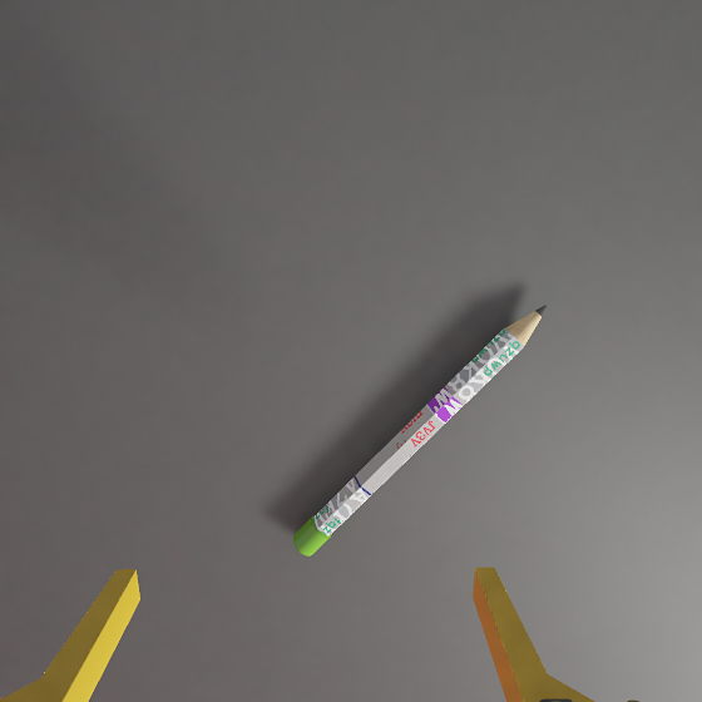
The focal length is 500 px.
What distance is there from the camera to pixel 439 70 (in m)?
0.155

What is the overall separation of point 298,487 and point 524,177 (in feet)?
0.464

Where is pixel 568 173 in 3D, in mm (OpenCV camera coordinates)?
(72, -59, 166)

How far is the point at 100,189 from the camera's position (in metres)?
0.162

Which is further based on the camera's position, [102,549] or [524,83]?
[102,549]

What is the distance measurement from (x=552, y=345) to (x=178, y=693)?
23.1cm

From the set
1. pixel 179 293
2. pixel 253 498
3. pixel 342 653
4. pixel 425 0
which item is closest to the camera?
pixel 425 0

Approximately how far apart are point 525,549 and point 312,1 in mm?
218

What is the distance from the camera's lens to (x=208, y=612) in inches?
8.66

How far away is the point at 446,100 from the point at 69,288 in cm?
14.0

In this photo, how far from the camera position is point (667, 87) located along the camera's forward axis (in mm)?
159

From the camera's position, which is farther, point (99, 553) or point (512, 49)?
point (99, 553)

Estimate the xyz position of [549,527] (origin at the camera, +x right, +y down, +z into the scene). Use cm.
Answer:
(8.4, 7.5, 21.2)

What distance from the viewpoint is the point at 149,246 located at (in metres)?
0.169

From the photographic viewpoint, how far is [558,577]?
0.221 m

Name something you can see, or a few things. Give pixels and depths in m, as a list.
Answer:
- pencil (416, 433): 0.184 m

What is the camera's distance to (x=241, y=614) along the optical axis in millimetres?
221

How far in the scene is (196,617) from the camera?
0.724 feet
